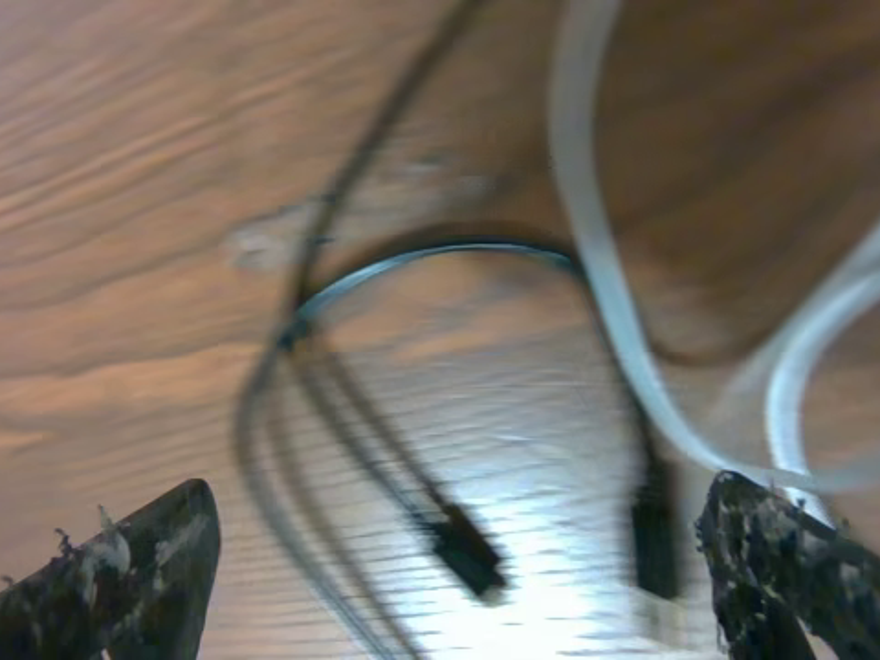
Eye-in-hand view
**Question:** Left/right offset of the small plug at (x=462, y=549) with respect to the end effector?
**Answer:** The TCP must translate sideways to align with the small plug at (x=462, y=549), by 0.4 cm to the right.

**Question:** In the image, to point at the small plug at (x=462, y=549), up or down for the end effector?
**Answer:** To face the small plug at (x=462, y=549) head-on, the arm should shift in its camera frame down.

**Question:** Along the approach axis only, how far from the fingertips to the small plug at (x=462, y=549)?
**Answer:** The fingertips would draw level with the small plug at (x=462, y=549) after a forward move of 5.7 cm.

